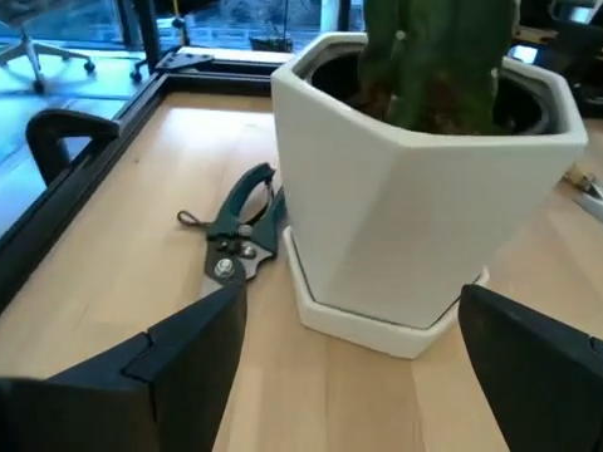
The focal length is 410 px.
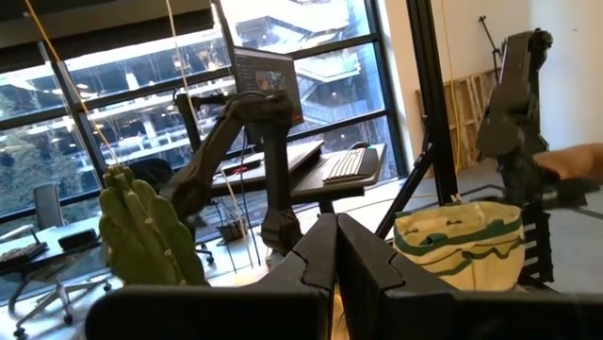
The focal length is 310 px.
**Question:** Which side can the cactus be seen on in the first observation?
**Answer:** right

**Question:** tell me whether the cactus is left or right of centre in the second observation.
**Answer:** left

